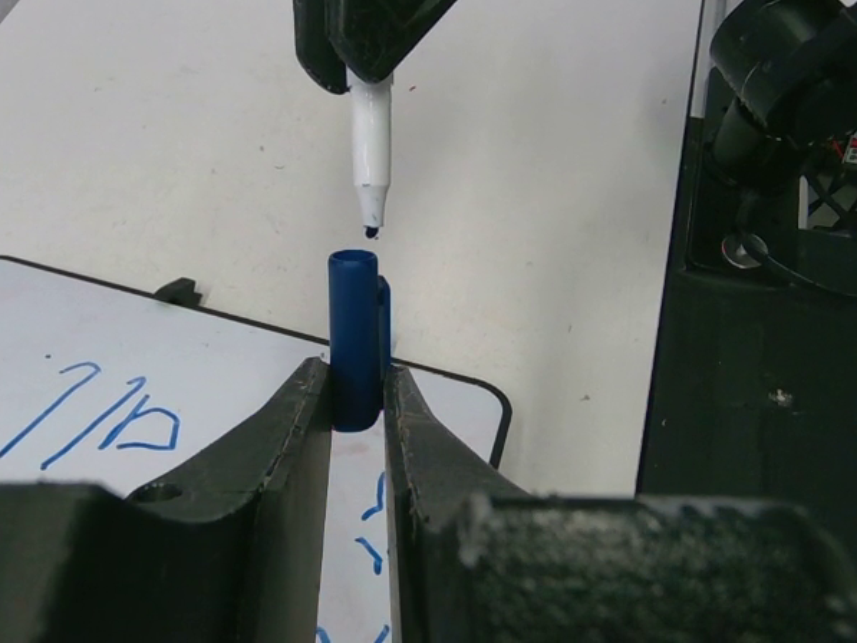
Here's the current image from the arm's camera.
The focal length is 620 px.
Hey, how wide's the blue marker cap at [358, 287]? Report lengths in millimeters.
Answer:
14 mm
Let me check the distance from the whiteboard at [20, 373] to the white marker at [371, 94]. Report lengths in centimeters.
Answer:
33.0 cm
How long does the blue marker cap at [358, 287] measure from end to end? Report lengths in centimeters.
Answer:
4.1 cm
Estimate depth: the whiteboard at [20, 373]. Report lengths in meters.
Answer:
0.366 m
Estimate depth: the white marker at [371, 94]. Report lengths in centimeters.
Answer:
12.5 cm
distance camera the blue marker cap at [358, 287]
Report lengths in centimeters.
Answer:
13.6 cm
